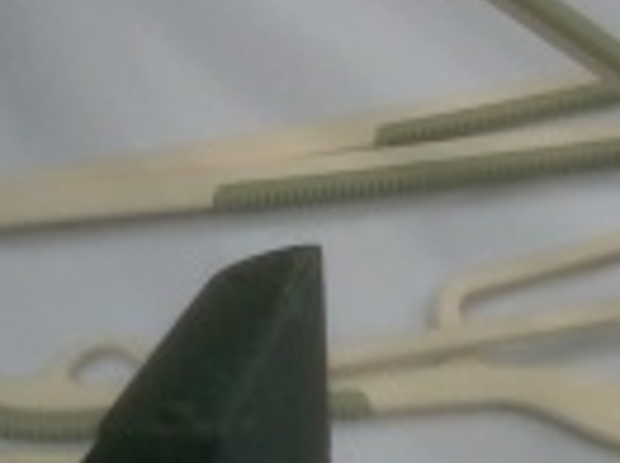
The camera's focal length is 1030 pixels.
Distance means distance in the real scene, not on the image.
Prompt: How far apart, point to point, are point 390,276 and point 134,300?
Response: 6.2 cm.

Prompt: How far would I have to move to get from point 352,87 to point 7,77 in a straight line?
Response: 9.2 cm.

Prompt: Point 343,87 — depth?
Response: 29.5 cm.

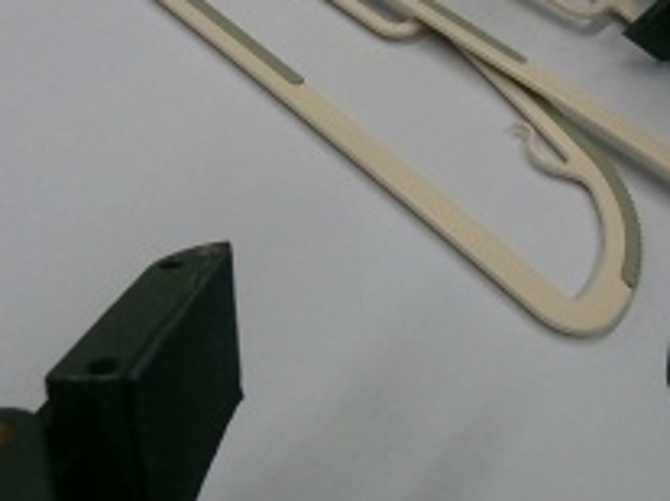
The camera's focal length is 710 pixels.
Prompt: How far apart, point to point, are point 377,43 and point 160,363?
Response: 22.9 cm.

Prompt: How far would I have to move to get from point 163,79 to point 571,321 in a straight line?
Response: 16.7 cm.

Prompt: Point 377,43 — depth?
Response: 28.2 cm.

